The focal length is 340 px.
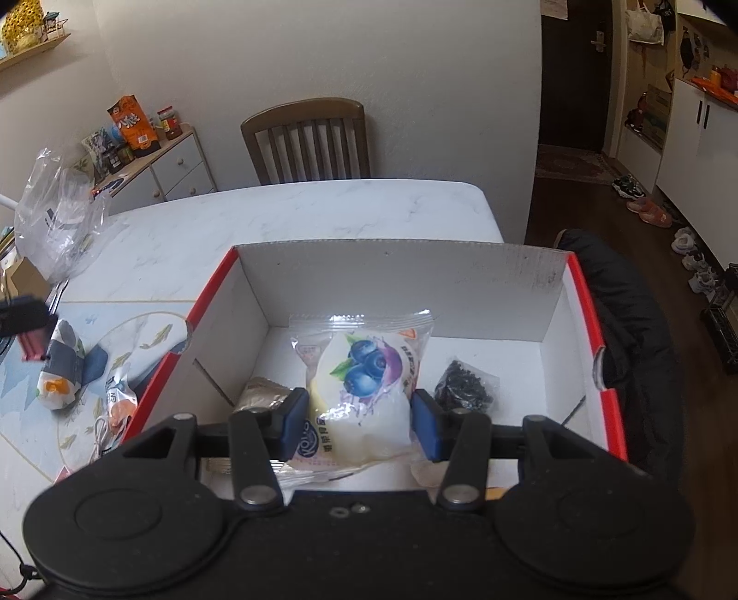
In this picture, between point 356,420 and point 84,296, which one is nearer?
point 356,420

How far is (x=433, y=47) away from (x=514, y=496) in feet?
3.866

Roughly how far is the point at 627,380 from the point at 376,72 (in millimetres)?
1104

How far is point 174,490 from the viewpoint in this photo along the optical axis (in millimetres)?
52

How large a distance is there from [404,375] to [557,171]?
2520 millimetres

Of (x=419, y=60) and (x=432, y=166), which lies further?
(x=432, y=166)

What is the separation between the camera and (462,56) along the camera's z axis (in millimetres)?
822

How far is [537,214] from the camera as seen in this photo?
1695mm

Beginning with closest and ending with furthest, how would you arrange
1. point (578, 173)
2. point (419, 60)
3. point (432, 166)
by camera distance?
point (419, 60), point (432, 166), point (578, 173)

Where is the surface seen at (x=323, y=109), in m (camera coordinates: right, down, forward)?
(-0.128, -0.689, 0.999)

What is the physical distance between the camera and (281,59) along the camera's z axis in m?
0.905

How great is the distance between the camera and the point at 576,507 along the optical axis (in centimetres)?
4.6

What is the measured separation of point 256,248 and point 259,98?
1.073 meters

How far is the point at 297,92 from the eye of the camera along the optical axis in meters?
0.997

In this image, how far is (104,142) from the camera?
0.962m

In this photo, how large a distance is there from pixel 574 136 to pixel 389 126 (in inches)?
83.49

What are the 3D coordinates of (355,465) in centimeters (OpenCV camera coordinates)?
(-0.2, 6.1, 13.1)

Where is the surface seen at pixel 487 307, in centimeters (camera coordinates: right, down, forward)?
(10.7, -0.7, 27.8)

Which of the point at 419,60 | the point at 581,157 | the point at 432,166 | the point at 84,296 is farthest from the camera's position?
the point at 581,157

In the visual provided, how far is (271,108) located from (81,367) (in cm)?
102.7

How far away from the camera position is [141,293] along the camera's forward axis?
44.7 cm

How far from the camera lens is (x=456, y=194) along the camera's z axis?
49.5 cm

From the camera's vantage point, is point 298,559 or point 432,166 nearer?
point 298,559
